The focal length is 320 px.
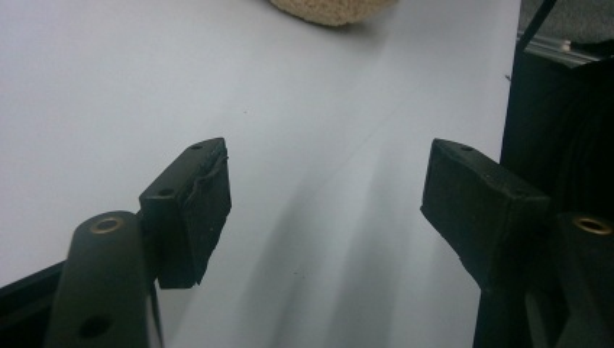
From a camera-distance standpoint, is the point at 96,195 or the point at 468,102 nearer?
the point at 96,195

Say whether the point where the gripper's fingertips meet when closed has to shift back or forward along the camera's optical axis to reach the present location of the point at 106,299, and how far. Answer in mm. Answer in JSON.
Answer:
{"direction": "back", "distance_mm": 59}

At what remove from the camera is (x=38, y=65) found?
173 millimetres

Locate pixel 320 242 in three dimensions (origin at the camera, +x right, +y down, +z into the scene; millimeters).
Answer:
(5, 27, 125)

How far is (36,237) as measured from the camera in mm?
126

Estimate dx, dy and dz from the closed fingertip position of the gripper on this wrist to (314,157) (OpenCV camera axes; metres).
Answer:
(-0.001, -0.003, 0.037)

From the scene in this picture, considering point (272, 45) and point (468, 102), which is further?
point (272, 45)

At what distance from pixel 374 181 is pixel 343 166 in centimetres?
1.5

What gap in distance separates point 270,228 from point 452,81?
4.86 inches

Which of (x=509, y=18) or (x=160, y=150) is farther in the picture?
(x=509, y=18)

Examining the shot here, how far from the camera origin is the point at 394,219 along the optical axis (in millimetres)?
130

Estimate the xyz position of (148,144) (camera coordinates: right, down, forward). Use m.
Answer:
(-0.075, -0.014, 0.148)

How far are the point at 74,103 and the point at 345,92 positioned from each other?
14.0 centimetres

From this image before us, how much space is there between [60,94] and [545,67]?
0.408m

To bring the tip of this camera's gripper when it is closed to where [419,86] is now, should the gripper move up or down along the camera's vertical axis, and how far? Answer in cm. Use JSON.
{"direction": "up", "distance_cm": 4.2}

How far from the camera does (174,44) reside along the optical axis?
18.2 centimetres

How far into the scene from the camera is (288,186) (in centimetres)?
13.7

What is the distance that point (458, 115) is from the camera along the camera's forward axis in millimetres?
156

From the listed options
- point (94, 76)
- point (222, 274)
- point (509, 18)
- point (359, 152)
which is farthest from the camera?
point (509, 18)

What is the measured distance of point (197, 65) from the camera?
173 mm

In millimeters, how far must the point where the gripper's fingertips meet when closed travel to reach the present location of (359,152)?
43

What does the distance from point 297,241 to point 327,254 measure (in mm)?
13

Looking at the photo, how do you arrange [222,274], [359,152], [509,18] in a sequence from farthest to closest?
[509,18], [359,152], [222,274]

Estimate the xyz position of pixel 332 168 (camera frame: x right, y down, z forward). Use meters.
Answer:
(0.011, -0.002, 0.141)

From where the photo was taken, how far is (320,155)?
145 millimetres

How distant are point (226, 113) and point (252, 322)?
0.097m

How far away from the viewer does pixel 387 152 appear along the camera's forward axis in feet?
0.478
